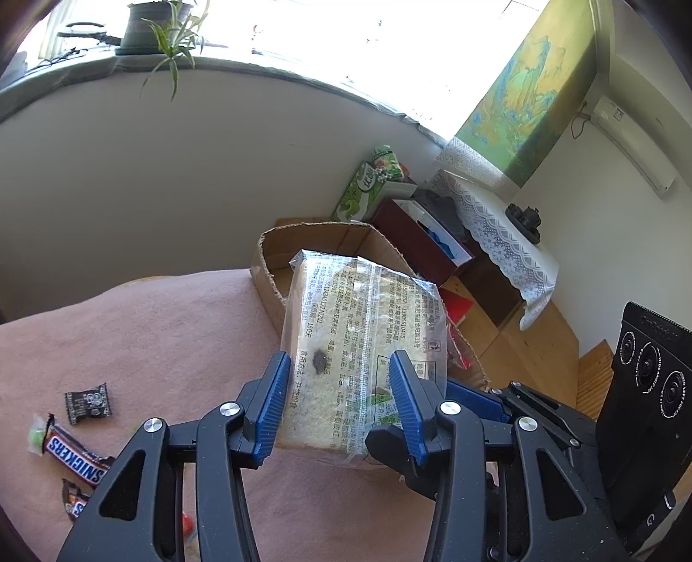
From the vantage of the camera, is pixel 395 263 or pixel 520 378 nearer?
pixel 395 263

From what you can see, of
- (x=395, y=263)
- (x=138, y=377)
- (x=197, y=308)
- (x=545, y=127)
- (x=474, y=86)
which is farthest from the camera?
(x=545, y=127)

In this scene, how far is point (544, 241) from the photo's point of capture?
174.0 cm

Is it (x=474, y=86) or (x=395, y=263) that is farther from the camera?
(x=474, y=86)

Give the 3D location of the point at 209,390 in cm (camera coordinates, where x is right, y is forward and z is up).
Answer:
(-11.6, 19.3, -9.2)

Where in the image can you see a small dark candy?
(88, 402)

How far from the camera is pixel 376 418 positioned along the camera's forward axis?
11.2 centimetres

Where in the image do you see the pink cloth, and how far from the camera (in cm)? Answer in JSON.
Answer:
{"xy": [151, 339], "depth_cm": 19.2}

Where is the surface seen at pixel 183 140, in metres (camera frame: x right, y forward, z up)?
(-0.334, 0.425, 0.294)

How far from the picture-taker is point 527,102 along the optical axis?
89.7cm

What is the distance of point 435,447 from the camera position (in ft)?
0.215

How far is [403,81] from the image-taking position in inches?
30.12

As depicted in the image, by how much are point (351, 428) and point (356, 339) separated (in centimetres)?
4.3

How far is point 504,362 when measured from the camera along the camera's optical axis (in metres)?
0.874

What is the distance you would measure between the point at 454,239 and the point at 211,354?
0.846 m

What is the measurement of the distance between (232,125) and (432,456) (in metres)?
0.625

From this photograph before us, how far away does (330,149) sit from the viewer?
693 millimetres

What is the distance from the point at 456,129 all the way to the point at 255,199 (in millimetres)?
778

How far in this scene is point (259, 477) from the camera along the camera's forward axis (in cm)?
16.3
